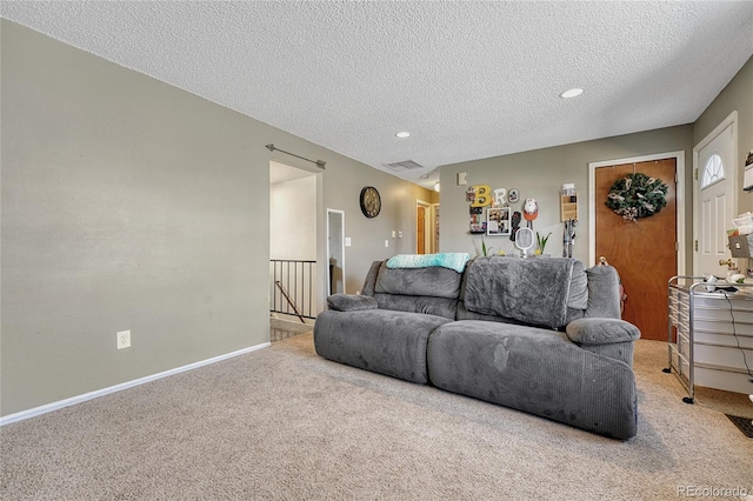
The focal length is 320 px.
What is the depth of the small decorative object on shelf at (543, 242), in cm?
423.8
